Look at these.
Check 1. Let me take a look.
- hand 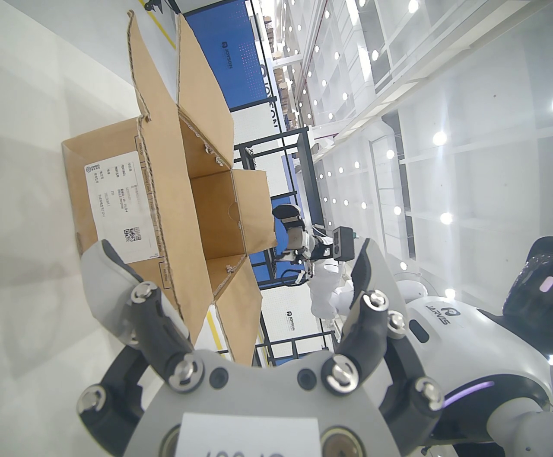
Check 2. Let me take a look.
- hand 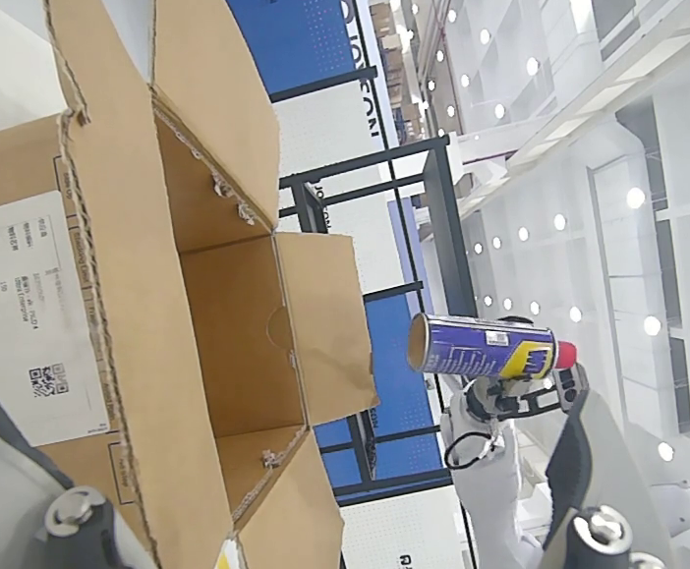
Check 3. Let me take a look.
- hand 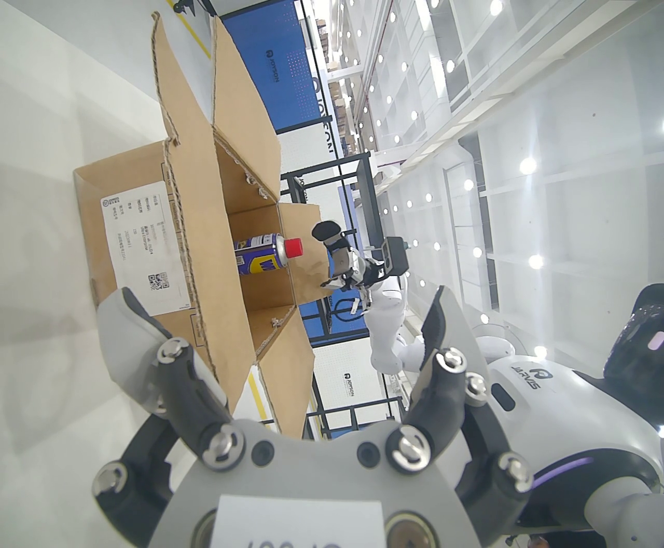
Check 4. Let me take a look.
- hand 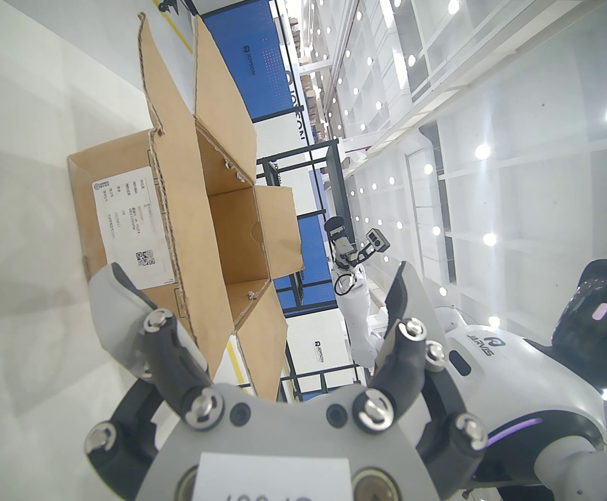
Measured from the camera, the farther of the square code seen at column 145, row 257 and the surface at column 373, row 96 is the surface at column 373, row 96.
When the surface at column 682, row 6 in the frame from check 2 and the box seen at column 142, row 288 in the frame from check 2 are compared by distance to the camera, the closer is the box seen at column 142, row 288 in the frame from check 2.
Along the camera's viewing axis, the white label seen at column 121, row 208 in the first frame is 0.24 m out.
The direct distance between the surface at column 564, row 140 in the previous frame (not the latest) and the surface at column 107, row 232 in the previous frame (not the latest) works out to 5.24 m.
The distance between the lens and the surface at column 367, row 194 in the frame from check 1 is 5.80 m.
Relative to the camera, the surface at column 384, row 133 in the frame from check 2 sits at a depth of 3.36 m.
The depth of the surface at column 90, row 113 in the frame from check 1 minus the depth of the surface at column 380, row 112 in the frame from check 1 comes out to -4.40 m.
